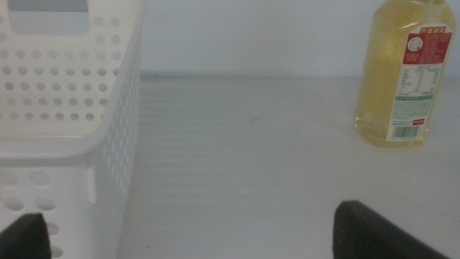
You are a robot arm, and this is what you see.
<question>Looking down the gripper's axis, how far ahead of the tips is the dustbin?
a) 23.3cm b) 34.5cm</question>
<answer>b</answer>
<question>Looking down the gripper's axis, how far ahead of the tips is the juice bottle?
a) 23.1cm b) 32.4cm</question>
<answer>b</answer>
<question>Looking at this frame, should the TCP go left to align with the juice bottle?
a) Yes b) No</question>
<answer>b</answer>
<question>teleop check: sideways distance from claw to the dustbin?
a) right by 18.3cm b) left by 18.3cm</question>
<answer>b</answer>
